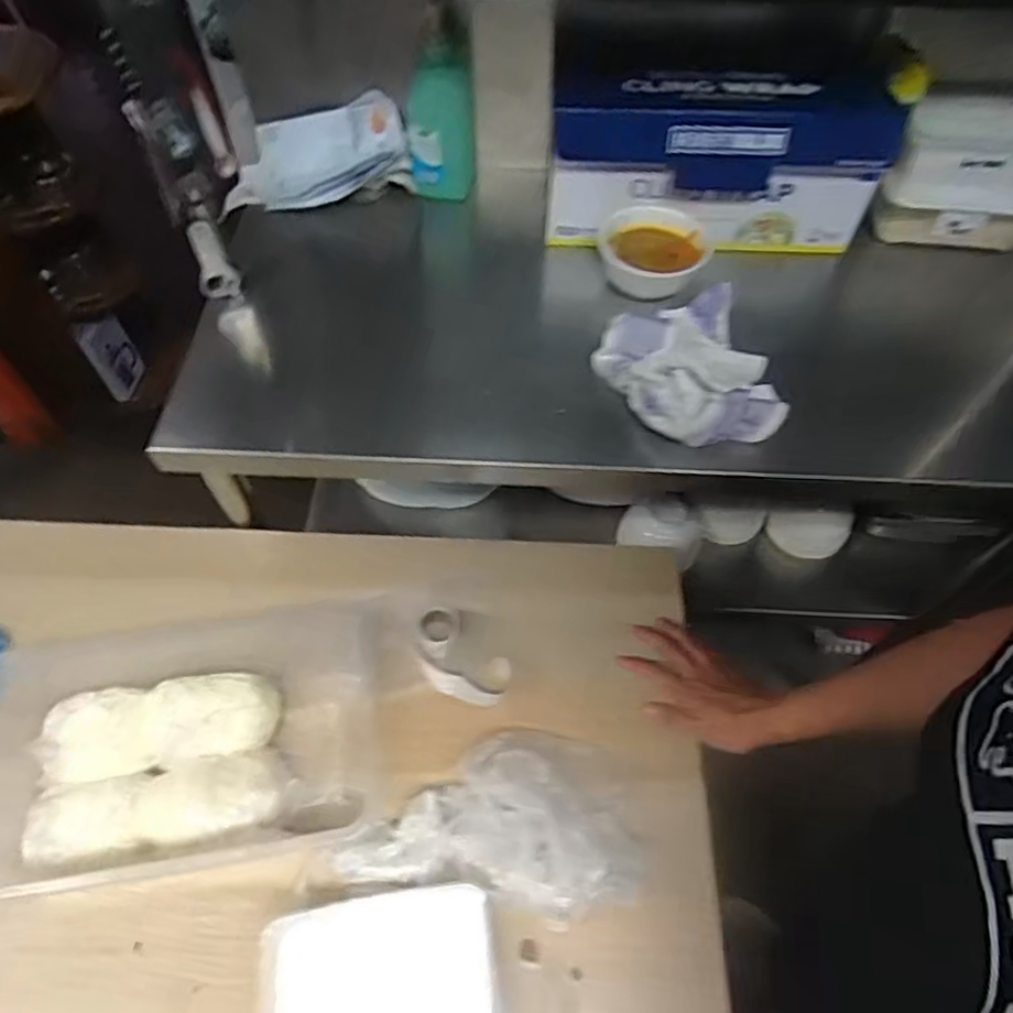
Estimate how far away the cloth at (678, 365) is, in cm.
67.7
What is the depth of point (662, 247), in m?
0.723
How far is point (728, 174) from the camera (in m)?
0.709
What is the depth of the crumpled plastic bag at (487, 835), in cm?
58.3
